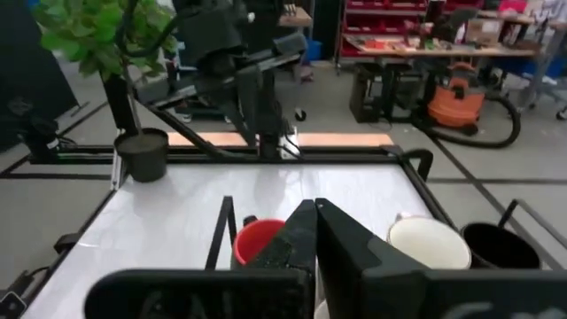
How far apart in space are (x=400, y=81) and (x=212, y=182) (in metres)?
2.726

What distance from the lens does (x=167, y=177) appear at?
0.722 m

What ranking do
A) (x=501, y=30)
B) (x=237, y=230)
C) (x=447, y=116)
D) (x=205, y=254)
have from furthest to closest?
(x=501, y=30)
(x=447, y=116)
(x=237, y=230)
(x=205, y=254)

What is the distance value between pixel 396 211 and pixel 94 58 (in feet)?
2.151

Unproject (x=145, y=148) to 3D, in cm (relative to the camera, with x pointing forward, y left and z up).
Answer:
(65.5, 31.9, 3.1)

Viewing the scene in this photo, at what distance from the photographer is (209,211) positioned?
24.46 inches

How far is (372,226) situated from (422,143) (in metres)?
2.399

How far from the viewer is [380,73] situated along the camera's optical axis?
2.945 meters

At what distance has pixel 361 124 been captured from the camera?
9.867 ft

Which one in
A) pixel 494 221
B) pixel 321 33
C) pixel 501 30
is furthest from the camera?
pixel 321 33

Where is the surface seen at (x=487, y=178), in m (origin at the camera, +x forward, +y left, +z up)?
(2.241, -1.605, -0.132)

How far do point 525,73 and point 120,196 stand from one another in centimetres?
404.6

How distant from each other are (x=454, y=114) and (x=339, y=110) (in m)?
1.148

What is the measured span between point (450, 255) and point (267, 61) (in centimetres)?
30.2

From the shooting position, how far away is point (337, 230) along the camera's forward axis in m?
0.077

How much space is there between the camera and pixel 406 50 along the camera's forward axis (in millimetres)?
2893

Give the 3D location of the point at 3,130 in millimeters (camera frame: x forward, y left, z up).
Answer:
(2531, 2504, 278)

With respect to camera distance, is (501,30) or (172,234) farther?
(501,30)

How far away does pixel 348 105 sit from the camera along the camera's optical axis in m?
3.371

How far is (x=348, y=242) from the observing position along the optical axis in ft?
0.229

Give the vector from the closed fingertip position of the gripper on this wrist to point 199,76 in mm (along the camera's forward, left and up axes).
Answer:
(187, 99, 107)

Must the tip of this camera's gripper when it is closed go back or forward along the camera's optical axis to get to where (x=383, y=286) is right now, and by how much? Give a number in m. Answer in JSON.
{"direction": "back", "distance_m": 0.061}

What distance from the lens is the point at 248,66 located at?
1.008 feet

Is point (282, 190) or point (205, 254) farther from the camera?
point (282, 190)

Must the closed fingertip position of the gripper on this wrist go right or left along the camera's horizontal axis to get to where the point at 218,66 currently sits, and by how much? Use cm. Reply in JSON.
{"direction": "left", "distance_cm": 7.8}

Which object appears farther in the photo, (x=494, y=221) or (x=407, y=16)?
(x=407, y=16)

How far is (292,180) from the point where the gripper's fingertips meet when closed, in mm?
614
